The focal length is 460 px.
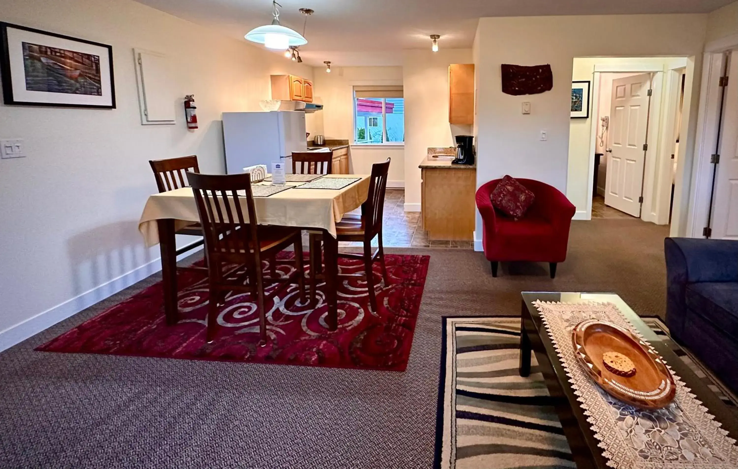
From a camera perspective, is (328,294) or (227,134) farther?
(227,134)

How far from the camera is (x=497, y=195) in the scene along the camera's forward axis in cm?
411

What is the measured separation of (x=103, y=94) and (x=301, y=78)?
400 cm

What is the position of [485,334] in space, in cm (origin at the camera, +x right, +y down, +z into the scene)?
(70, 60, 275)

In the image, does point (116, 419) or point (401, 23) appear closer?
point (116, 419)

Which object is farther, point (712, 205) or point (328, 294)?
point (712, 205)

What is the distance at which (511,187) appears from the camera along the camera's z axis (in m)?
4.12

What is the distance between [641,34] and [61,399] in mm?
5207

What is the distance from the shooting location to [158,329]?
2.95 meters

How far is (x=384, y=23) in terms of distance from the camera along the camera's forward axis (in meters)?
4.57

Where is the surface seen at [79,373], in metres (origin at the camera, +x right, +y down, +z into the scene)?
(-1.54, 0.74, 2.46)

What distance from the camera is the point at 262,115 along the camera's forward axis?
498cm

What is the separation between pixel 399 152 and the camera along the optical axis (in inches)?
357

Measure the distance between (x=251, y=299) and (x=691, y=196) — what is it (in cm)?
430

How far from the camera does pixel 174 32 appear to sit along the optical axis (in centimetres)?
426

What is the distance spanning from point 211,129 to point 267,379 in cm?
340

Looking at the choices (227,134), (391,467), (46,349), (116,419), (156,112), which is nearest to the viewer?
(391,467)

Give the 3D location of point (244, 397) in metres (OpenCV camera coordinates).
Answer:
(-0.59, 0.78, 2.20)

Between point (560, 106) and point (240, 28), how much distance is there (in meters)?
3.26

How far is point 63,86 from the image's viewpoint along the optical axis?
10.2 ft

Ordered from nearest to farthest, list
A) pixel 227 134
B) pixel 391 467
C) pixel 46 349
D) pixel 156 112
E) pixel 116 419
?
pixel 391 467 < pixel 116 419 < pixel 46 349 < pixel 156 112 < pixel 227 134

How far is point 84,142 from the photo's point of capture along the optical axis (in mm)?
3301

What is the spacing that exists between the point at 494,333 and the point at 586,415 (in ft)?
4.51
